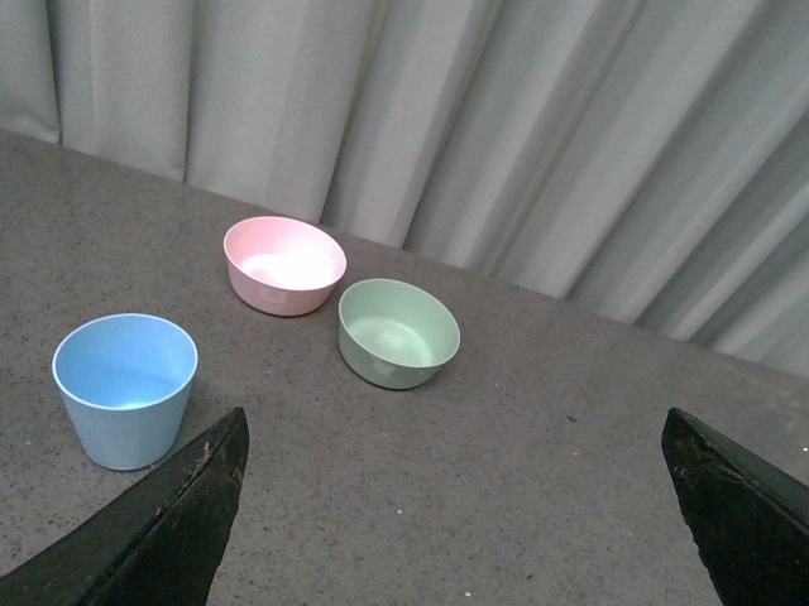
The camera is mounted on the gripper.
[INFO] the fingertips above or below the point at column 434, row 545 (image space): above
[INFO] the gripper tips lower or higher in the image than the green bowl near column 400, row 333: lower
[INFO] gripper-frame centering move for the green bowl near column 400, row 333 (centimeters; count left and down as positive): (1.5, 21.4)
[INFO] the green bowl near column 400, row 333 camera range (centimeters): 52.2
